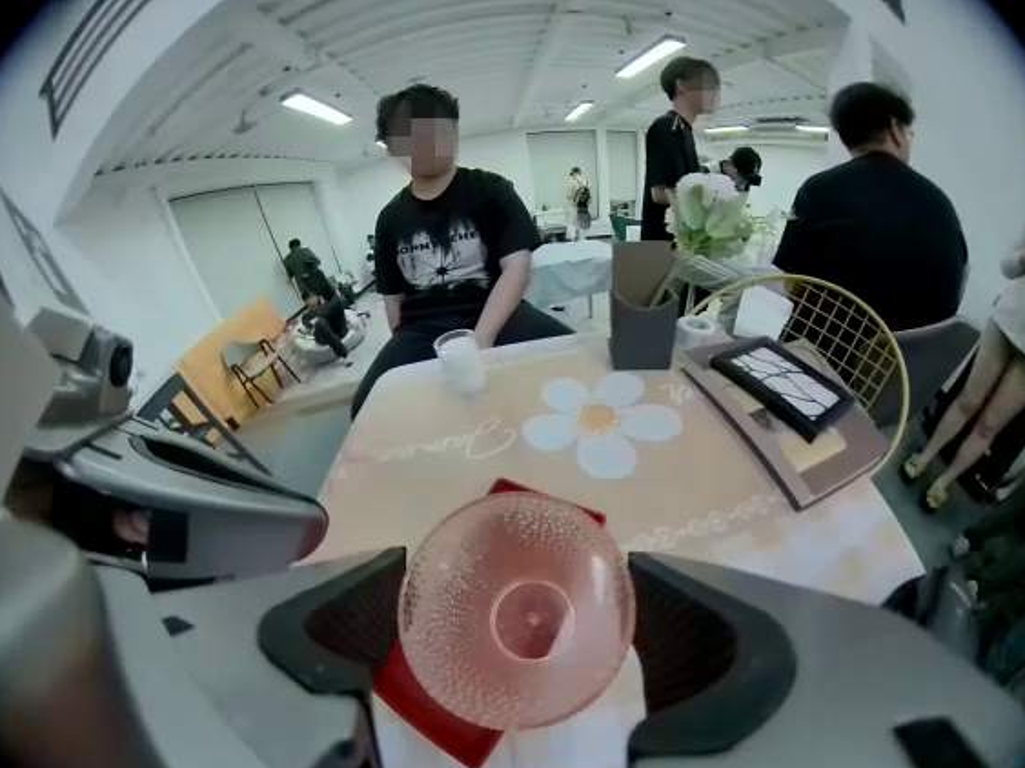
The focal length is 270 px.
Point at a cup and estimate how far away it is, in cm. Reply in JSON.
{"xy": [459, 355], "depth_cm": 34.3}
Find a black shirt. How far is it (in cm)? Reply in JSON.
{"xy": [439, 248], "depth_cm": 68.4}
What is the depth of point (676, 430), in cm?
27.6
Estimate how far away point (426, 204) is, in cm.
62.9
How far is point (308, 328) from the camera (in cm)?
241.1
